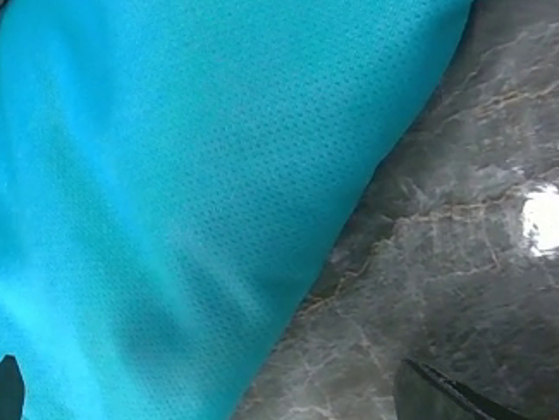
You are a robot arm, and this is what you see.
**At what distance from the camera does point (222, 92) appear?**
15.1 cm.

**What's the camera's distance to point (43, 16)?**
20.2 cm.

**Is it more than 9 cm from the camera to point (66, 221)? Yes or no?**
Yes.

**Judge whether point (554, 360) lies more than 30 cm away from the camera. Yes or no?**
No.

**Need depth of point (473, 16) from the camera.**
14.1 cm.

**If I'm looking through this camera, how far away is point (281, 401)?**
17.8 cm.

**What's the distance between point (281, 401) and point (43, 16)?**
13.2 cm.

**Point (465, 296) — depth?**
14.4 cm.

